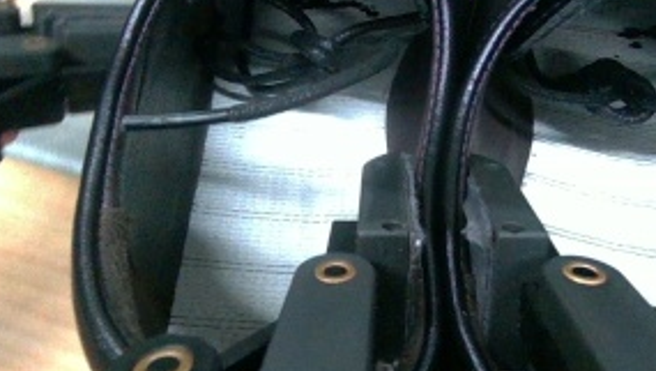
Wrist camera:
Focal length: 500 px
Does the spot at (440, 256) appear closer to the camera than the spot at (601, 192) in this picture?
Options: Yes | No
Yes
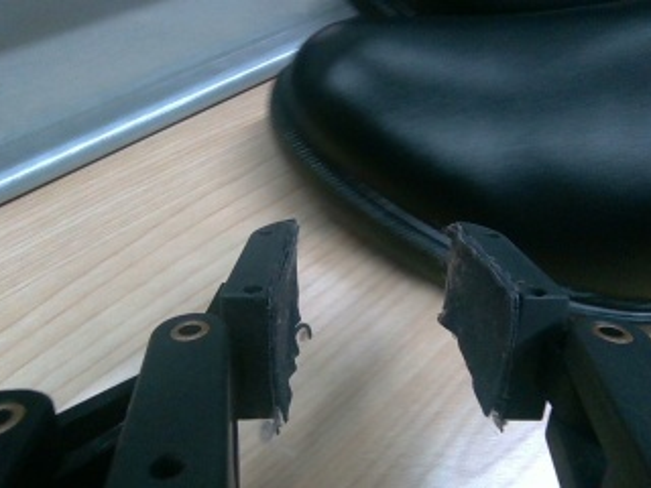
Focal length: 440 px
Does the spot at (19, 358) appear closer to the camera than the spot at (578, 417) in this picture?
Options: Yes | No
No
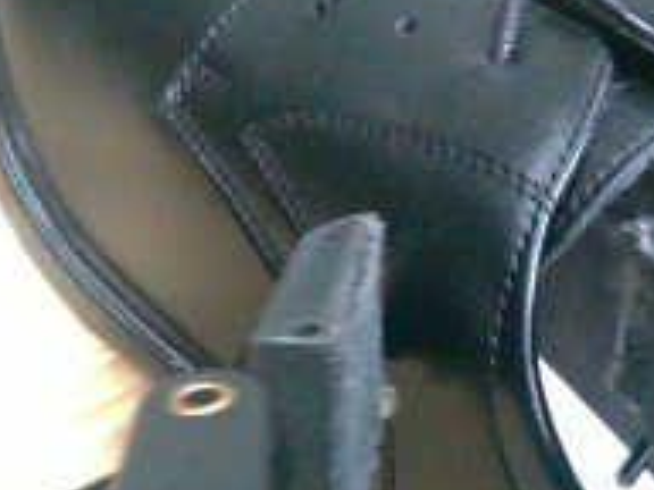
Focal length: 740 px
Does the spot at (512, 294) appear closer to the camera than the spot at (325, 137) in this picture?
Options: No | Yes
Yes
